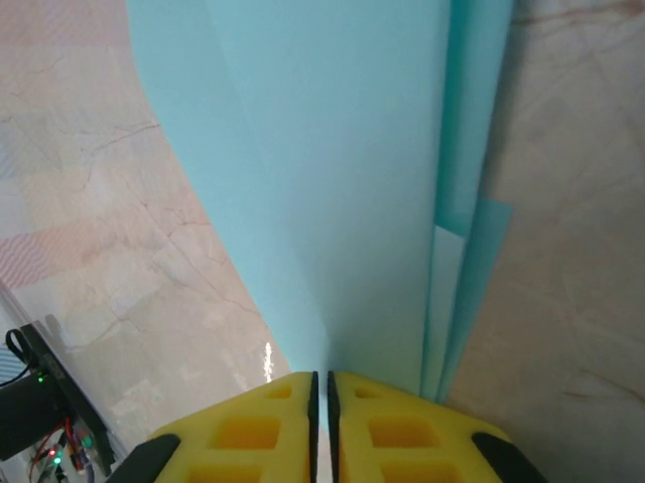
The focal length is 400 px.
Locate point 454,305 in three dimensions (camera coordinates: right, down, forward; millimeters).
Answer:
(22, 10, 64)

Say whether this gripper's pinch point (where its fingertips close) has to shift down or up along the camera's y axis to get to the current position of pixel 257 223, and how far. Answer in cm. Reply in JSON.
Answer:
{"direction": "up", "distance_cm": 4.0}

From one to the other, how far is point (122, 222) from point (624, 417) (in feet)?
0.514

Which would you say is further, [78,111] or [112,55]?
[78,111]

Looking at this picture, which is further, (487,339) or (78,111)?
(78,111)

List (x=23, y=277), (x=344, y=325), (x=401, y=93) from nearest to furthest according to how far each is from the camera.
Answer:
(x=401, y=93) → (x=344, y=325) → (x=23, y=277)

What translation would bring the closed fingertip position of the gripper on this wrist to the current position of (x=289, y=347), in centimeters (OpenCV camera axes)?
(-0.9, -0.8, 0.8)

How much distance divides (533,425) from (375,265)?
3.6 cm

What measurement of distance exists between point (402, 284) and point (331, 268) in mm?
16

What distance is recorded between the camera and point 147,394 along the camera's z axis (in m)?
0.210

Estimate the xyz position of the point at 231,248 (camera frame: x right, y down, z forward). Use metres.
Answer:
(-0.023, 0.001, 0.105)

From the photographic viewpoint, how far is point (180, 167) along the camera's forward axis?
0.109 meters

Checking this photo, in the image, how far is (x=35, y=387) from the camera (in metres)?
0.372

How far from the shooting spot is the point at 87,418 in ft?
1.120

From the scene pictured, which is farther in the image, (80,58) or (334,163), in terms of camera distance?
(80,58)

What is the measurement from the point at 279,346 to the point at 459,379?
5.0cm

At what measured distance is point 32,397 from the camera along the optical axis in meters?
0.366

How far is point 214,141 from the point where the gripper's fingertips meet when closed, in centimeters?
6.5

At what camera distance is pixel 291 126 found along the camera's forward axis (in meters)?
0.075

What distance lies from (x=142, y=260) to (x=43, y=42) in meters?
0.089

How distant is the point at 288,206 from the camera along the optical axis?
0.083 meters

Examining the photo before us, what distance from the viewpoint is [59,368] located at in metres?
0.387

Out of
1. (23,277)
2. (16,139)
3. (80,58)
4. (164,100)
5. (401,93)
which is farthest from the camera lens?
(23,277)

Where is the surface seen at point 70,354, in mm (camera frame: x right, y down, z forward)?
(-211, 96, 335)

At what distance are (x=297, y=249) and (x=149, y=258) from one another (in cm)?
8.4

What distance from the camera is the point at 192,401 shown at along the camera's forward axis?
16.5cm

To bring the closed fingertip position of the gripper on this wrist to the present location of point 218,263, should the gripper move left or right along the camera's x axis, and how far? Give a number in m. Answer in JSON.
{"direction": "left", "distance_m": 0.030}
